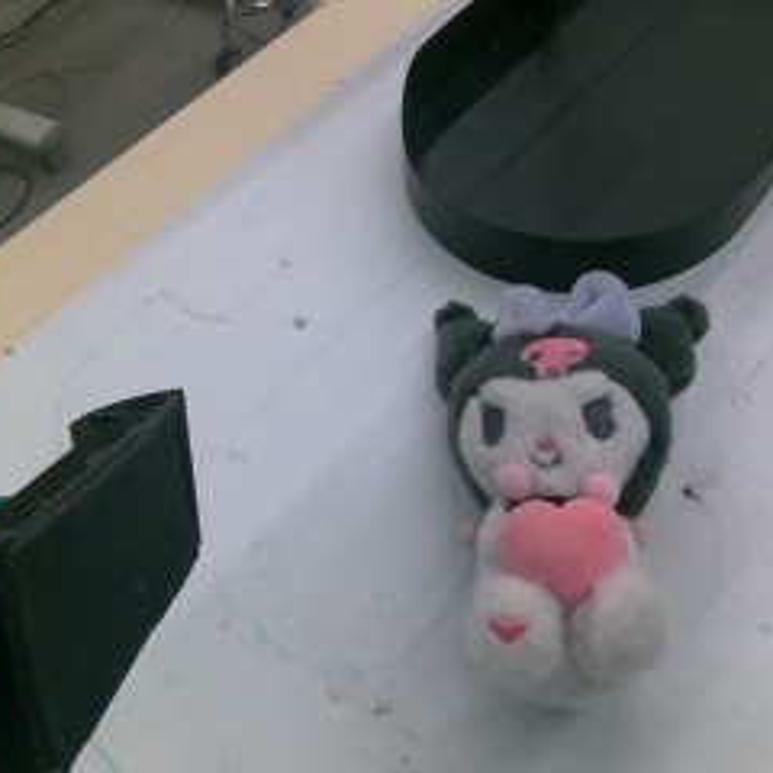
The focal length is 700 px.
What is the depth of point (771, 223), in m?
0.274
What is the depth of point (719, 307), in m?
0.257
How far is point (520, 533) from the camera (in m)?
0.168
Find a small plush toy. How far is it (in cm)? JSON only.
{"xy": [562, 381], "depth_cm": 18.8}
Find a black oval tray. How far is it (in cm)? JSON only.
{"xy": [613, 117], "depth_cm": 31.5}
